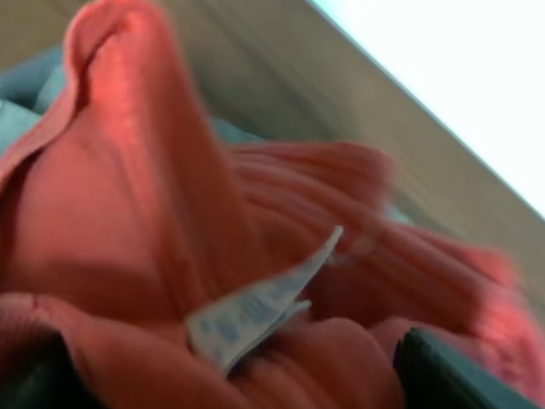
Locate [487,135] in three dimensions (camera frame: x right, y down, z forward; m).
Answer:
(0.165, -0.054, 0.381)

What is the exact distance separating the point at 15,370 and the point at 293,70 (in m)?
0.31

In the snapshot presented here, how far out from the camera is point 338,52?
1.229ft

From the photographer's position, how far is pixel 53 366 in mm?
77

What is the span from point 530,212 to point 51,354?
0.40 meters

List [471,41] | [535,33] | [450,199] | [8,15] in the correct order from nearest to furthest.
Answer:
1. [8,15]
2. [535,33]
3. [471,41]
4. [450,199]

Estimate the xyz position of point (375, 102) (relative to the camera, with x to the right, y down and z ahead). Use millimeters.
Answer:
(78, -78, 372)

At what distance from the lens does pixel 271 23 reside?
0.36 meters

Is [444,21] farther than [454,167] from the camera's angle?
No

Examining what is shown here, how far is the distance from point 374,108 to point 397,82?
36 mm

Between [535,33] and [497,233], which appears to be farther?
[497,233]

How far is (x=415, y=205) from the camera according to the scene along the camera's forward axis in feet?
1.17

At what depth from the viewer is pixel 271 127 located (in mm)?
332

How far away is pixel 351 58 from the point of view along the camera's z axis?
1.237 ft

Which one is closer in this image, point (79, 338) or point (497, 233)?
point (79, 338)

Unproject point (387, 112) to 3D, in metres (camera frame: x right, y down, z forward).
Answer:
(0.087, -0.070, 0.373)

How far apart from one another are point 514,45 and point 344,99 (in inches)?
4.55

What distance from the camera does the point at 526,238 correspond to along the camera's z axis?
1.261 ft

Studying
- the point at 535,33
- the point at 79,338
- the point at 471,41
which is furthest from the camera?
the point at 471,41

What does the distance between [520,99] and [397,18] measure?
4.09 inches

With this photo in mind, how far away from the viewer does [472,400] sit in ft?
0.23

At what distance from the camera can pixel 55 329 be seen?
0.08 m

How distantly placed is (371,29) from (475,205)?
15.8cm
